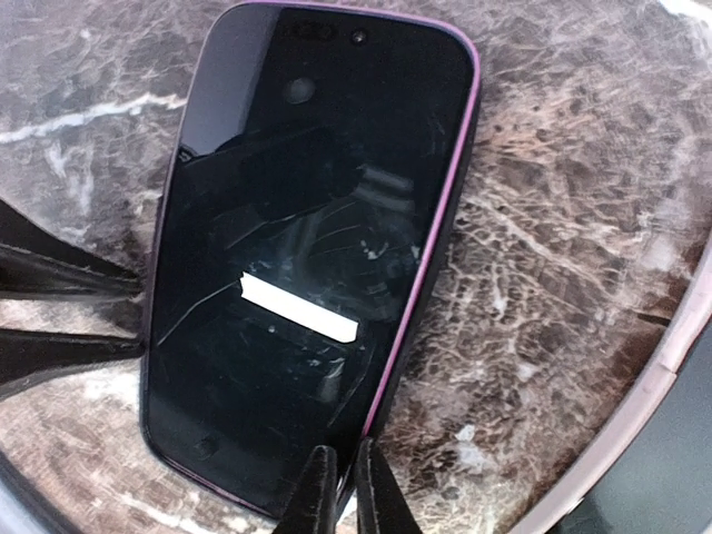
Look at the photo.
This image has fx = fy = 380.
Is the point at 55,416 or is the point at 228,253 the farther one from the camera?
the point at 55,416
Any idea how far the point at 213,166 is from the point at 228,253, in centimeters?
2 cm
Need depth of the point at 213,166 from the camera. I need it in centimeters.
9 cm
